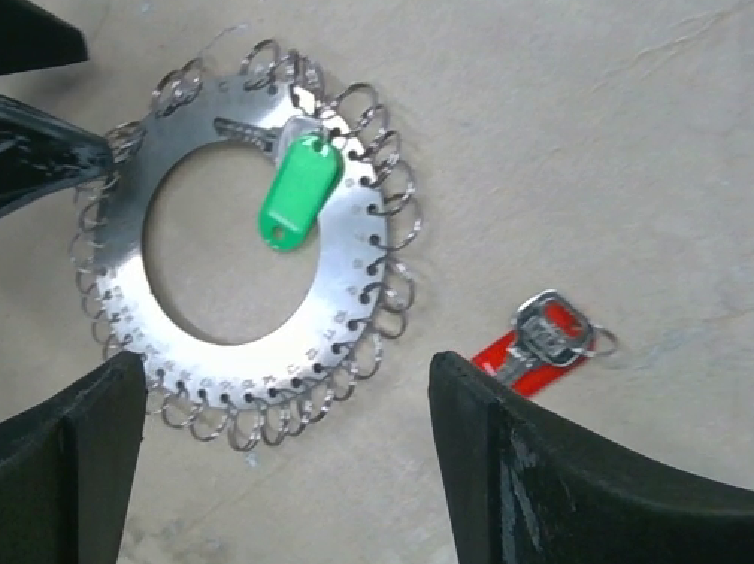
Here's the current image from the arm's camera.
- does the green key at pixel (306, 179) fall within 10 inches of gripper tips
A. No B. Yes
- B
